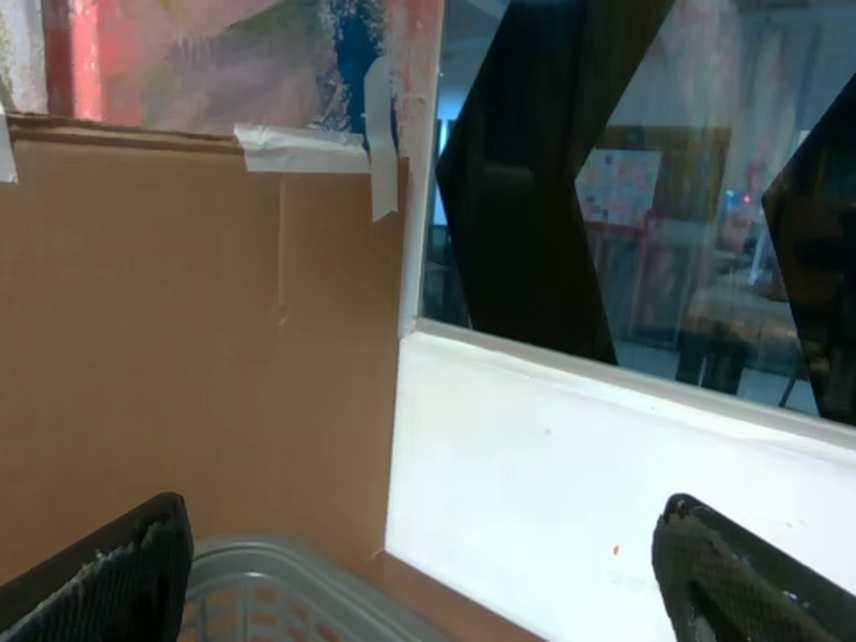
1. Tell me if the grey basket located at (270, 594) is further right than the fingers.
Options: Yes | No
No
2. What is the forward (approach-axis) distance from the jaw tips to the grey basket?
Options: 1197 mm | 258 mm | 556 mm | 2579 mm
258 mm
3. vertical distance from gripper axis to the grey basket (gripper frame)?
Options: 342 mm down | 342 mm up
342 mm down
